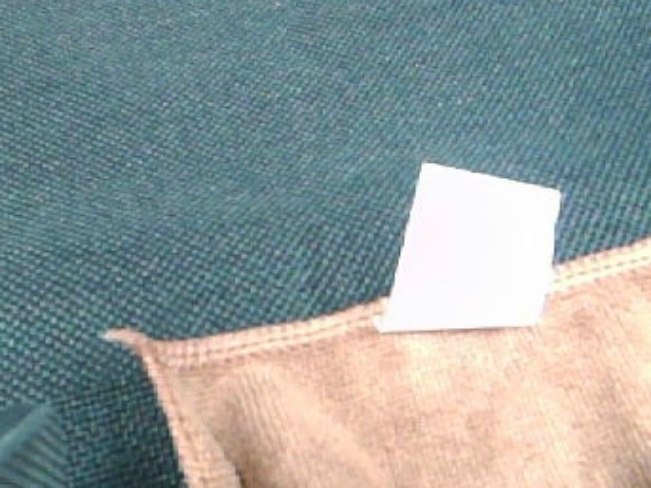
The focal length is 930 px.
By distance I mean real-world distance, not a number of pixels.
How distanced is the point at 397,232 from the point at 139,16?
102 millimetres

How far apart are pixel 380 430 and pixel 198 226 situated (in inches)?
2.40

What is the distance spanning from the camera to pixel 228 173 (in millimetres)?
210

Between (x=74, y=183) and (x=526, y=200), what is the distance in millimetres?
99

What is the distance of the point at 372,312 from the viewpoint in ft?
0.59

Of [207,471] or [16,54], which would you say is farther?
[16,54]

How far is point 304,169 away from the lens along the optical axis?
20.9 cm

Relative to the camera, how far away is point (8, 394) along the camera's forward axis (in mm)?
175

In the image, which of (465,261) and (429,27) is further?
(429,27)

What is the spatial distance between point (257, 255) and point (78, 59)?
0.08 meters

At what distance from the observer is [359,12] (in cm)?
24.7

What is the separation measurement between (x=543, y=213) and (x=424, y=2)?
0.263ft

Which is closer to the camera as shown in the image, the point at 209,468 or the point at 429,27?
the point at 209,468

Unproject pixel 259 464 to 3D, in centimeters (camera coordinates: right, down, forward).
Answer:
(-1.1, 3.7, 16.1)

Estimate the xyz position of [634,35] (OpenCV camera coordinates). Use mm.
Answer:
(79, -53, 236)

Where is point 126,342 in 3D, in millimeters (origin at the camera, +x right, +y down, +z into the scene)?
(-38, 19, 179)

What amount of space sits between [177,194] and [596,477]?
104 millimetres

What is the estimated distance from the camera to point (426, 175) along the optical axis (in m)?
0.20

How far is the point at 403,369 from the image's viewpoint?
17.4cm

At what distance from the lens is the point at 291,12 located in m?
0.25

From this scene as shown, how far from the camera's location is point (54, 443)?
0.386 ft
